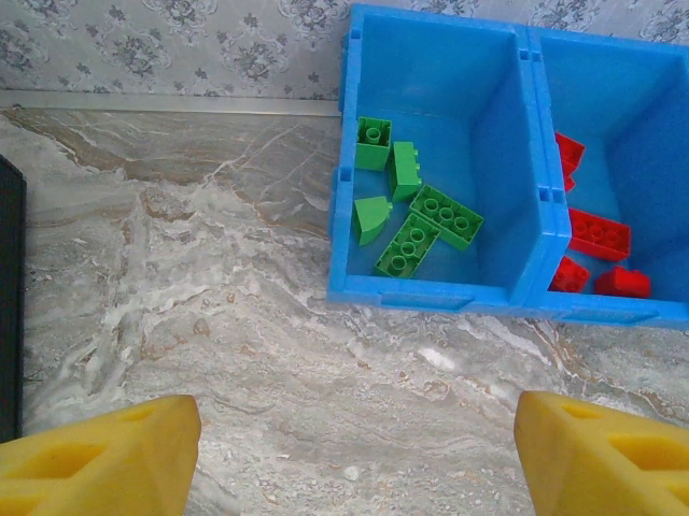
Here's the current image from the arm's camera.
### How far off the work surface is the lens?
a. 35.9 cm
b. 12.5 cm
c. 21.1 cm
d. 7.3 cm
a. 35.9 cm

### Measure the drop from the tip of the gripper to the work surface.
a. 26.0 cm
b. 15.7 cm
a. 26.0 cm

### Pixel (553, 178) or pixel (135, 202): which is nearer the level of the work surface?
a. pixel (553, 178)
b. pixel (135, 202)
b. pixel (135, 202)

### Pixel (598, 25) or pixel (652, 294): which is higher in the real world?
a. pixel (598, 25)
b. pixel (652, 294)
a. pixel (598, 25)

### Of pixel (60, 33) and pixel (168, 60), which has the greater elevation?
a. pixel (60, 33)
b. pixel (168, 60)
a. pixel (60, 33)

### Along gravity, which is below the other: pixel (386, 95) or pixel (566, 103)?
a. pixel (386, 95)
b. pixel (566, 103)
a. pixel (386, 95)

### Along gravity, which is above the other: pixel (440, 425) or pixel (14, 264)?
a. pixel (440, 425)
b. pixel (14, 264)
b. pixel (14, 264)

